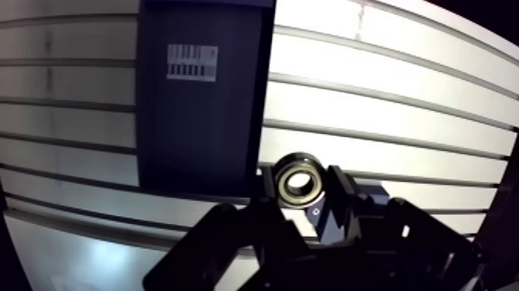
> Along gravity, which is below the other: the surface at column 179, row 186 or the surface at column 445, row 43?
The surface at column 445, row 43.
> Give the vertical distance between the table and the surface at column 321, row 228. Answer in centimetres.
2.2 cm.
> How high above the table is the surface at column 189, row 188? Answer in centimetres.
2.1 cm.
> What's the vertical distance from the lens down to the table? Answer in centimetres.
30.4 cm.
